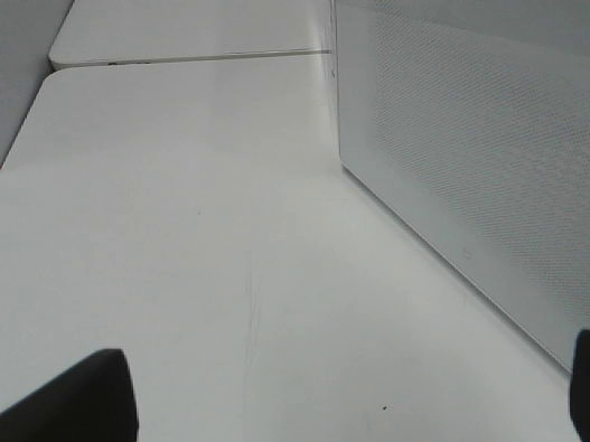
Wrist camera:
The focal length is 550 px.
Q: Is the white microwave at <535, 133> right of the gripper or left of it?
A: Right.
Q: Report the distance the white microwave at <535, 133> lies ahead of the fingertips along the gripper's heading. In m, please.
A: Approximately 0.216 metres.
